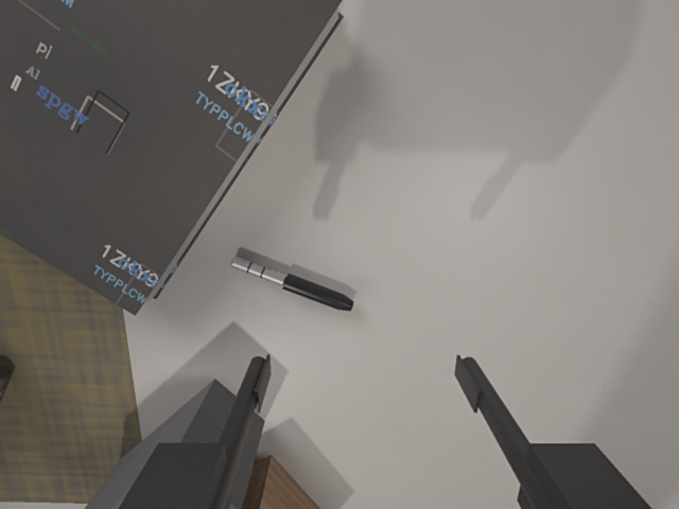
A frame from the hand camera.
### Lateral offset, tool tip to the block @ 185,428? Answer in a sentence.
To line the gripper up with the block @ 185,428, it needs to move 8.7 centimetres left.

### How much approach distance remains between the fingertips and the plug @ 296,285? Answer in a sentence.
Looking down the gripper's axis, the fingertips are behind the plug @ 296,285 by 5.6 centimetres.

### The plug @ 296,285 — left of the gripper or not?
Yes

